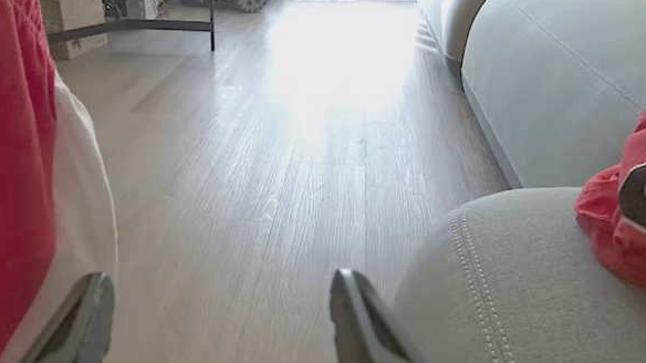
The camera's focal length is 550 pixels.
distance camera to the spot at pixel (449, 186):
4.3 feet.
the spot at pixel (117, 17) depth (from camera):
8.8 feet.
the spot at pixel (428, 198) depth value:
4.1 feet.
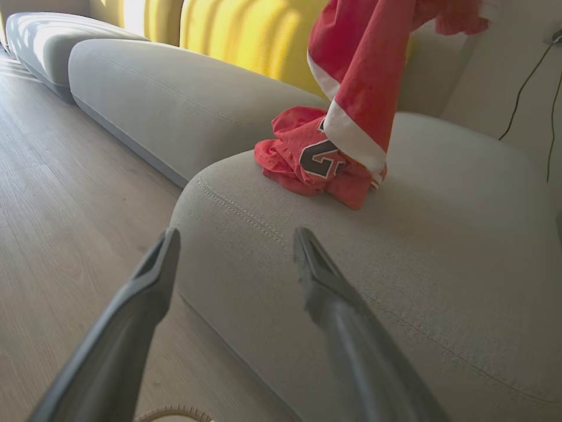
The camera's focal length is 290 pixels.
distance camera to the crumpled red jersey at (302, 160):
1.3 feet.
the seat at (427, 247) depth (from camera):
1.3 feet.
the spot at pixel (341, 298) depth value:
0.3 feet.
